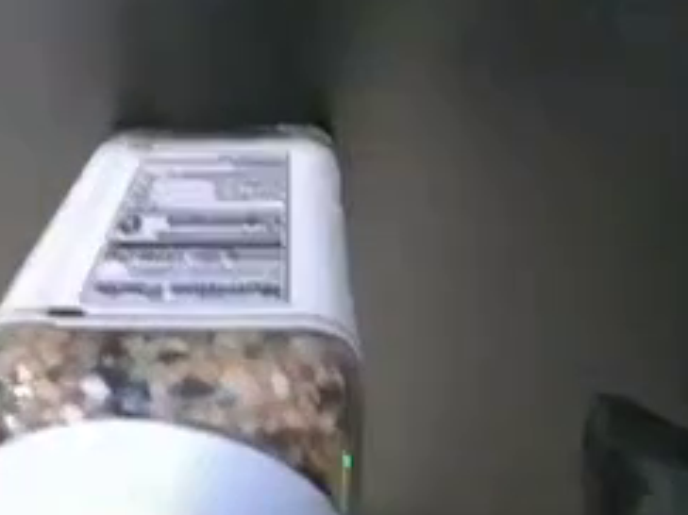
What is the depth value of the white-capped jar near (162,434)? 7.6 cm
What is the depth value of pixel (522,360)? 19.3 cm
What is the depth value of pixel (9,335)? 9.1 cm
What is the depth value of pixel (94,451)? 7.4 cm
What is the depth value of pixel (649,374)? 19.6 cm
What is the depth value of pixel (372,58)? 16.7 cm
